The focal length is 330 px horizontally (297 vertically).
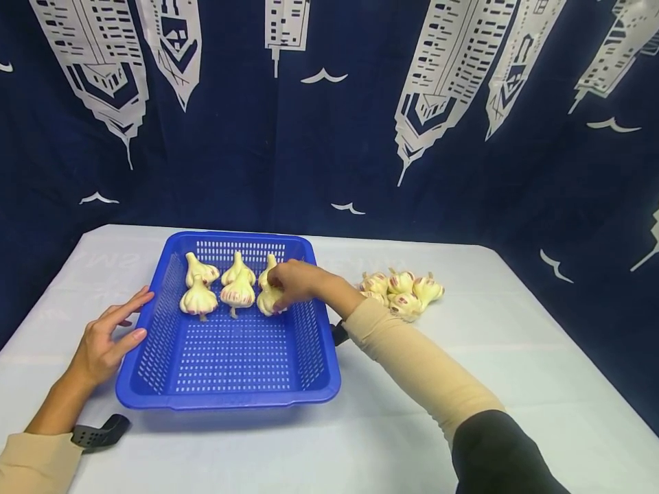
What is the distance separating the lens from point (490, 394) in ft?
1.180

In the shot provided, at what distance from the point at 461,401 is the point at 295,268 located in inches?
10.86

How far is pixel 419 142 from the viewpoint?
687mm

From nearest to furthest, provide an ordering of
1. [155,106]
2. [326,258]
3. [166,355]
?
1. [166,355]
2. [155,106]
3. [326,258]

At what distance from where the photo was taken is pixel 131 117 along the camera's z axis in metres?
0.556

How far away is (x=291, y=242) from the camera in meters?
0.621

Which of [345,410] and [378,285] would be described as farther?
[378,285]

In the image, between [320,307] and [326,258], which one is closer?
[320,307]

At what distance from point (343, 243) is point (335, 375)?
45.0 cm

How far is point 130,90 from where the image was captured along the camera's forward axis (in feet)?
1.708

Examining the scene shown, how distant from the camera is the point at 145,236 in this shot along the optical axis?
28.62 inches

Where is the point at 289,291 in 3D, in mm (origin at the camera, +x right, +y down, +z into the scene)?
(-61, 77, 498)

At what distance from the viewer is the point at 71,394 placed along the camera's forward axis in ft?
1.166

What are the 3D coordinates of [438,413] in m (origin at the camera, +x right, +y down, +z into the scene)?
(0.113, 0.194, 0.358)

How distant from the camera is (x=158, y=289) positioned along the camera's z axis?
474 mm

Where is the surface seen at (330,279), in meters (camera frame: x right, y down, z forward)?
(0.001, 0.051, 0.470)

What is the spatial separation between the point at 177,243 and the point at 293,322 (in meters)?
0.261

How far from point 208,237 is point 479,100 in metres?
0.561

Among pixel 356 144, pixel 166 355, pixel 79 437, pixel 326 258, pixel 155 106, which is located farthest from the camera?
pixel 326 258

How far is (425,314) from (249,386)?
0.376 metres

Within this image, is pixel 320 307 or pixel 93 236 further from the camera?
pixel 93 236

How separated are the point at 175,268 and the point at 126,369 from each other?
231mm

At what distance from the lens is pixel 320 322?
0.480 metres
